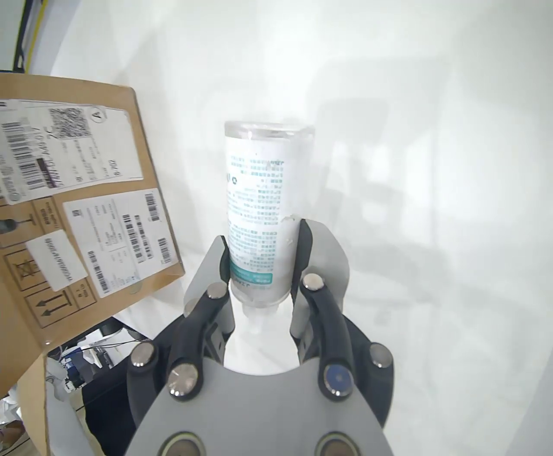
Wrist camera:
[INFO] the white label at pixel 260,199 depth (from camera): 9 centimeters
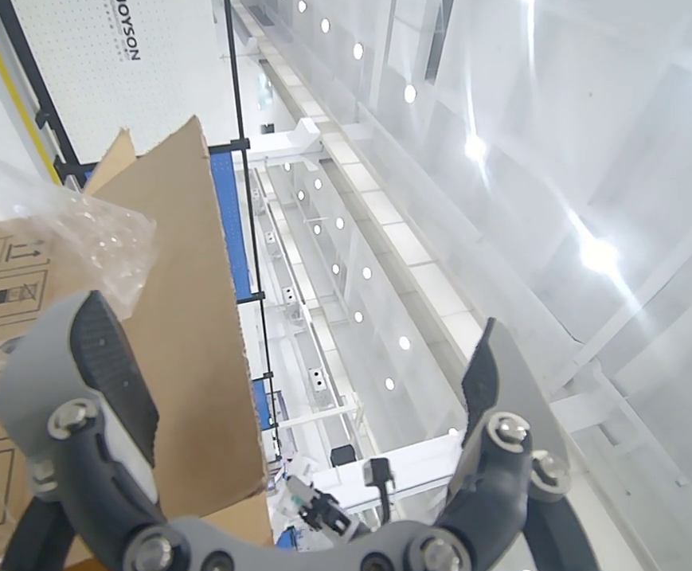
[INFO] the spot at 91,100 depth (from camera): 190 centimeters
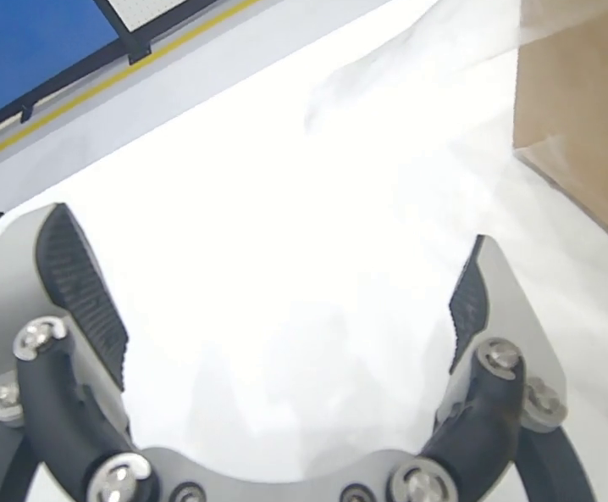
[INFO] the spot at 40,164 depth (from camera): 174 centimeters
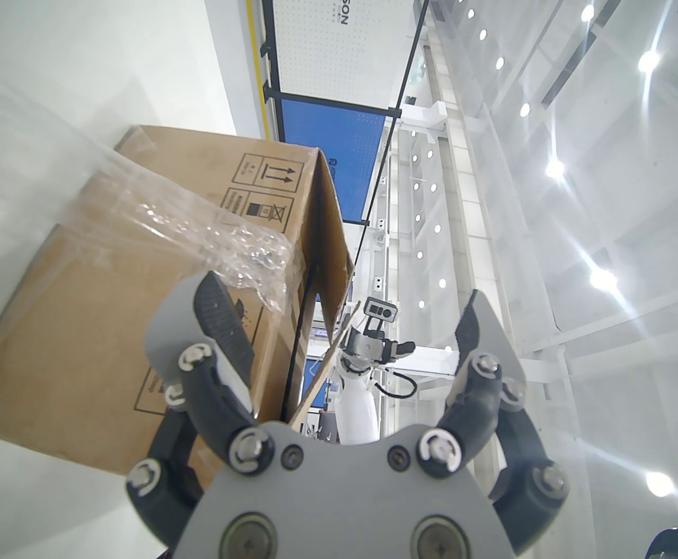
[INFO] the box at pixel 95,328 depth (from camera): 13 centimeters
